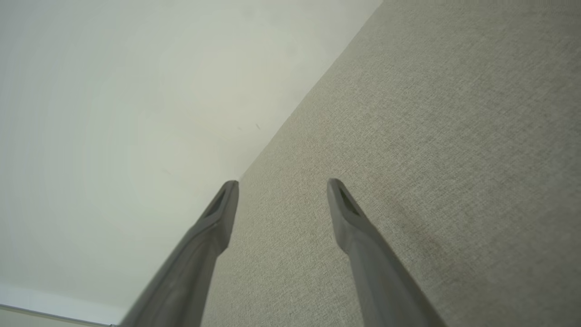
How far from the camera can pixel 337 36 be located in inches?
20.80

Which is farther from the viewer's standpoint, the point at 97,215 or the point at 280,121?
the point at 97,215

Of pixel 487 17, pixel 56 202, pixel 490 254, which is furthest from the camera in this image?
pixel 56 202

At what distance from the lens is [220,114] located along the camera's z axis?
604 millimetres

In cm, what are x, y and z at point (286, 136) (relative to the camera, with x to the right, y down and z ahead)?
(-0.9, -7.6, 38.3)

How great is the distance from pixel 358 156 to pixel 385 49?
0.153 meters

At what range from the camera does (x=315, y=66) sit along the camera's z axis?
1.844 feet

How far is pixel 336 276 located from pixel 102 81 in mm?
676

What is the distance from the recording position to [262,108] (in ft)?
1.999

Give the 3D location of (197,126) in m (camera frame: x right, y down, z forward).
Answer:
(-0.259, -0.150, 0.613)

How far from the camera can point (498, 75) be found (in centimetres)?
14.6

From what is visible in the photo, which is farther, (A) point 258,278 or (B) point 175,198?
(B) point 175,198

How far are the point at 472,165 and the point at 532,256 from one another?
5.8 cm

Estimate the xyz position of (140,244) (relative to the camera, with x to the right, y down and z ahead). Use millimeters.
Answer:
(-567, 241, 829)

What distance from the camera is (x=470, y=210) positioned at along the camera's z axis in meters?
0.128

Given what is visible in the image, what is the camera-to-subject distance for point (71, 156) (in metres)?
0.610

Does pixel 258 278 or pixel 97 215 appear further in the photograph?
pixel 97 215

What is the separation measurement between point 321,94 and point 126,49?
46.9 cm

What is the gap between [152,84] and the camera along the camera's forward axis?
0.539 metres

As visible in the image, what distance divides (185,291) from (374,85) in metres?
0.259

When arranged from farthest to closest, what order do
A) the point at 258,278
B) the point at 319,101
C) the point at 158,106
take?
the point at 158,106, the point at 319,101, the point at 258,278

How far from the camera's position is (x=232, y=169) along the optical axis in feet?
2.311

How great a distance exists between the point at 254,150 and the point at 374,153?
1.696 ft
